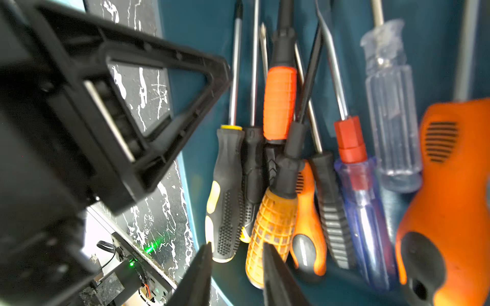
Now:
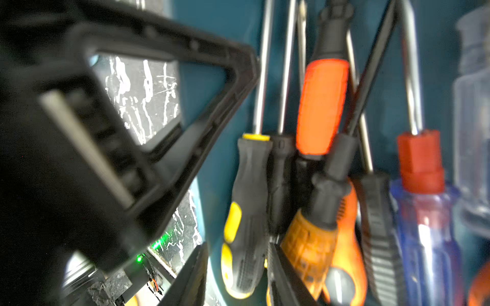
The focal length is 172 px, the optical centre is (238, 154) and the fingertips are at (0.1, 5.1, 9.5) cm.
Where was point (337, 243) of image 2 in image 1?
[298, 211]
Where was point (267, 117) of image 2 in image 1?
[239, 112]
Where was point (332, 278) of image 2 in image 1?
[298, 244]
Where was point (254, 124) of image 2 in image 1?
[229, 117]
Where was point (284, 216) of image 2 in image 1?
[258, 195]
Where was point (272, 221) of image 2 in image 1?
[248, 199]
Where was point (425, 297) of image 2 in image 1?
[365, 249]
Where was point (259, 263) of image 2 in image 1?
[235, 231]
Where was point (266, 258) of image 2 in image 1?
[242, 228]
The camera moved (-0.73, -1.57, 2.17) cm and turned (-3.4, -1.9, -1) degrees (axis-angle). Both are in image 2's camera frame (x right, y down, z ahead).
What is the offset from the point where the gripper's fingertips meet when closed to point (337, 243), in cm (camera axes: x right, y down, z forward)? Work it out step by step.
Match in image 1: (298, 211)
Lens distortion: small
With the camera's turn undone = (298, 211) rotated by (3.4, 1.9, 1) degrees = (302, 202)
Shift in y = 202 - 243 = -41 px
Pixels from centre = 202 - 154 = 48 px
Depth = (focal length * move down - pixels from centre * move ahead) / shift = (172 * (-1.57) - 48 * 2.17) / (-41) = (-270.04 - 104.16) / (-41) = -374.2 / (-41) = 9.1 cm
Right of the camera: about 5.3 cm
Down from the camera: about 4.4 cm
Offset = (right, down, depth) - fingertips = (5.3, 4.4, 9.1) - (0.1, 5.1, 9.5) = (5.2, -0.7, -0.4) cm
If I closed now, would that point be between the fingertips? no
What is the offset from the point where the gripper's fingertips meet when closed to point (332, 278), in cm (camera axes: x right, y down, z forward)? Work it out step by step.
Match in image 1: (298, 244)
Lens distortion: small
With the camera's turn undone = (298, 244) rotated by (3.4, 1.9, 1) degrees = (301, 233)
Shift in y = 233 - 278 = -45 px
Pixels from centre = 233 - 154 = 79 px
Depth = (focal length * move down - pixels from centre * move ahead) / shift = (172 * (-1.57) - 79 * 2.17) / (-45) = (-270.04 - 171.43) / (-45) = -441.47 / (-45) = 9.8 cm
Right of the camera: about 5.4 cm
Down from the camera: about 6.6 cm
Offset = (right, down, depth) - fingertips = (5.4, 6.6, 9.8) - (0.1, 5.1, 9.5) = (5.3, 1.5, 0.3) cm
If I closed now, would that point be between the fingertips? no
